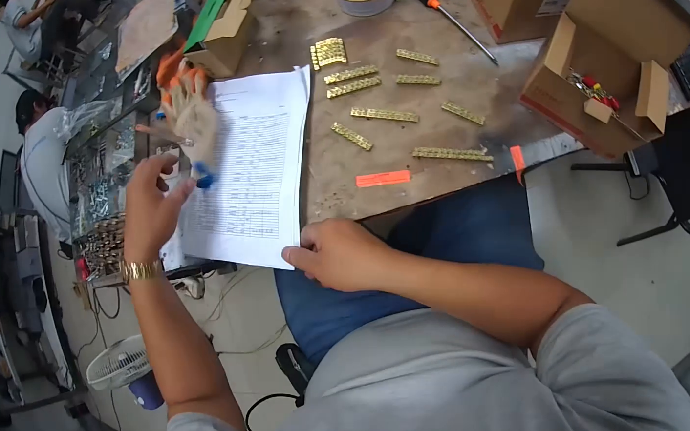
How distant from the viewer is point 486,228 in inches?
19.28

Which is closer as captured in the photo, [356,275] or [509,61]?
[356,275]

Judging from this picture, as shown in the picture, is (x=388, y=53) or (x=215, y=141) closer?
(x=388, y=53)

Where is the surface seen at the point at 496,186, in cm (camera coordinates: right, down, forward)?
(27.5, -4.9, 49.9)

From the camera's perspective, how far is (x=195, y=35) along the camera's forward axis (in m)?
0.361

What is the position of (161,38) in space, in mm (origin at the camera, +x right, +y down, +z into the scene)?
(-369, -319, 426)

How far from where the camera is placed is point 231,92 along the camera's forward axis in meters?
0.449

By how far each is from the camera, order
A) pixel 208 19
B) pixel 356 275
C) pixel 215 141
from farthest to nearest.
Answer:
pixel 215 141 > pixel 208 19 > pixel 356 275

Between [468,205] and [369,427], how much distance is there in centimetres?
40.3

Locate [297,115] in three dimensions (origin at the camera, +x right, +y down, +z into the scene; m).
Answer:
(-0.071, -0.140, 0.411)

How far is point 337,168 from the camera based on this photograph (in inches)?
16.04

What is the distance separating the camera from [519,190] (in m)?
0.511

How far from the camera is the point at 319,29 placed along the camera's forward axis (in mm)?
435

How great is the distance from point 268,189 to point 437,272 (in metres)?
0.250

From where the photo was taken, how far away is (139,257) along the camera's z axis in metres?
0.310

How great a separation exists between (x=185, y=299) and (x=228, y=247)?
0.977 m

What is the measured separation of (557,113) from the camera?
31.8cm

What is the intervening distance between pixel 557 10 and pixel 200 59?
0.569 m

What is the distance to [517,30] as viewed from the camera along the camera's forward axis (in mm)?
324

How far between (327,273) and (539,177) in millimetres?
872

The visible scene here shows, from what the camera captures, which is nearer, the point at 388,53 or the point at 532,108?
the point at 532,108

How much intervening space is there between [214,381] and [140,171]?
0.943ft

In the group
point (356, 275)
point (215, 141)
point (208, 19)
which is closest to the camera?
point (356, 275)
